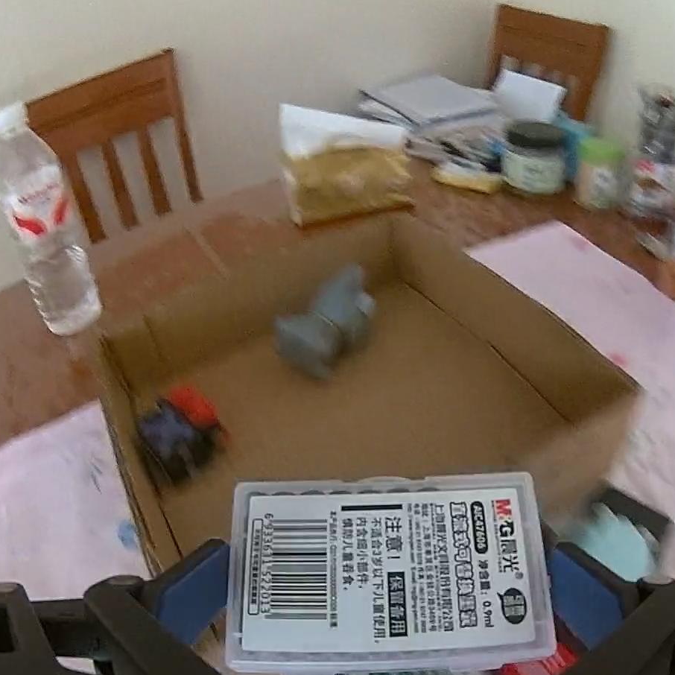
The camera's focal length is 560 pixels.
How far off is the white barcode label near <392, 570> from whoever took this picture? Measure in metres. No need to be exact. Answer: Close to 0.14 metres.
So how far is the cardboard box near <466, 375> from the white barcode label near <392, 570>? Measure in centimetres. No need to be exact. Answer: About 25 centimetres, straight-line.
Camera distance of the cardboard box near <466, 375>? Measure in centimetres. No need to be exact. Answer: Looks like 37 centimetres.
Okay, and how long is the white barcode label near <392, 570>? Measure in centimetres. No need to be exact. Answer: I'd say 7 centimetres.
